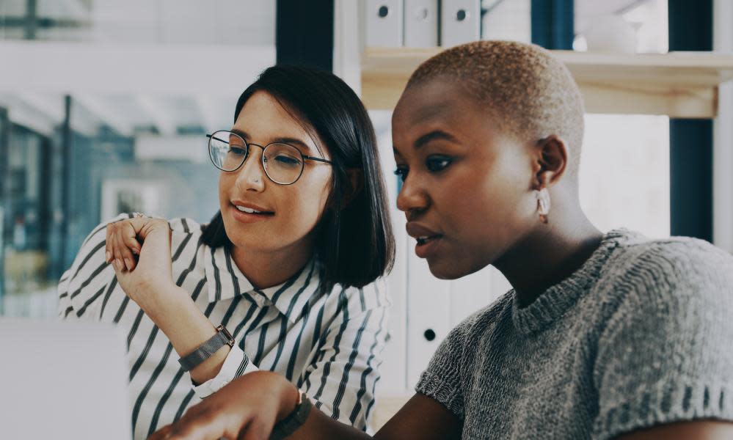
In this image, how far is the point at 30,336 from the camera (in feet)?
1.32

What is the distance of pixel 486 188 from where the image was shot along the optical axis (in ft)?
2.40

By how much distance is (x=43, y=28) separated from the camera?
2.47 meters

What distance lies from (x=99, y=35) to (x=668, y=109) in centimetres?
206

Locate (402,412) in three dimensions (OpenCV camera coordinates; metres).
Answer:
(0.06, 0.30, 0.99)

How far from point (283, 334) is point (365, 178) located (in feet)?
1.18

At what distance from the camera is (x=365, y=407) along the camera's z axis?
1208 millimetres

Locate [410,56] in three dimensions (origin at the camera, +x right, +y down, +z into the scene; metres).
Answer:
(0.12, -0.45, 1.74)

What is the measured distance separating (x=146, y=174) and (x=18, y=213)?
55cm

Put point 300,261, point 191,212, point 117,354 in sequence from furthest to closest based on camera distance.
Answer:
point 191,212
point 300,261
point 117,354

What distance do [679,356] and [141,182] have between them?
2691 mm

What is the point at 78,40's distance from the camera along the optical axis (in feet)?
7.78

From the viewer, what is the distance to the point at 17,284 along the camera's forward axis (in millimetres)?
2760

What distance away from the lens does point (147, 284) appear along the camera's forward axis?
1.12 meters

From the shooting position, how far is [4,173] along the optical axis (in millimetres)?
2738

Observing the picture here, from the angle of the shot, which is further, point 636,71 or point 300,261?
point 636,71

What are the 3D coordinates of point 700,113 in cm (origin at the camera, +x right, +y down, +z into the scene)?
(114, -36, 216)

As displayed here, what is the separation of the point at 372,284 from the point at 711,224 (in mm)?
1438

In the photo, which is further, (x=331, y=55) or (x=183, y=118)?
(x=183, y=118)

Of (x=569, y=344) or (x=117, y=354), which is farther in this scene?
(x=569, y=344)

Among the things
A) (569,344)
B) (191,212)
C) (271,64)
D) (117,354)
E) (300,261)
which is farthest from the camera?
(191,212)

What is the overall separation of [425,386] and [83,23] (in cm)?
210

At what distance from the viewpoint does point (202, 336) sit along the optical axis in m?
1.05
